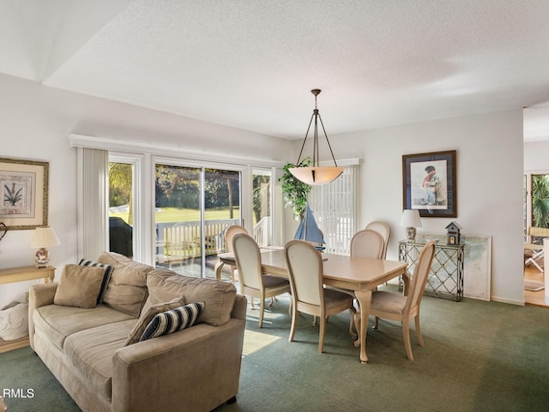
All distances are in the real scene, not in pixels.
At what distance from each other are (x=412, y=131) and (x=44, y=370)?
525 cm

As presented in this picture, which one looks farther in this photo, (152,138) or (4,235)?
(152,138)

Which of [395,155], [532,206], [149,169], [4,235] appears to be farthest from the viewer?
[532,206]

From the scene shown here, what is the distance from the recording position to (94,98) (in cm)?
380

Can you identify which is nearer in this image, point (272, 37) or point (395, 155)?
point (272, 37)

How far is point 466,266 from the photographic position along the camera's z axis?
4709 millimetres

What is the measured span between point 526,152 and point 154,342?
7930mm

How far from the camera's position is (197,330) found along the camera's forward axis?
2.00 m

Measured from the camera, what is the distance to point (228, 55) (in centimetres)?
274

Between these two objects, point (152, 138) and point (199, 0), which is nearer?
point (199, 0)

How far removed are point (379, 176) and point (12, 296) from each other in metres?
5.04

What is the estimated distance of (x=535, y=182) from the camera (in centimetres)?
690

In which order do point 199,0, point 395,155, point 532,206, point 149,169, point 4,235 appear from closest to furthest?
point 199,0, point 4,235, point 149,169, point 395,155, point 532,206

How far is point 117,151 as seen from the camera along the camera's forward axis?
3.92 meters

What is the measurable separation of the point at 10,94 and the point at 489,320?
5.51 metres

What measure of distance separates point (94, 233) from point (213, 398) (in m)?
2.51

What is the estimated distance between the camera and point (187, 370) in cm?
188

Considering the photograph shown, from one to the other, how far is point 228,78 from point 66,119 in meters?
1.85

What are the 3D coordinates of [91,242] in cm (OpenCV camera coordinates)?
(-205, 41, 371)

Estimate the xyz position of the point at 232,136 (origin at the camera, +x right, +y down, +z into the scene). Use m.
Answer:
(-0.69, -1.12, 5.37)

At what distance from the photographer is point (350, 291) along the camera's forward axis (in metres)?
3.31

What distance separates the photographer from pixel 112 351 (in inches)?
78.9

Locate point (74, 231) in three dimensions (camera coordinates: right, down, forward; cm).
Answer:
(-221, 28, 365)
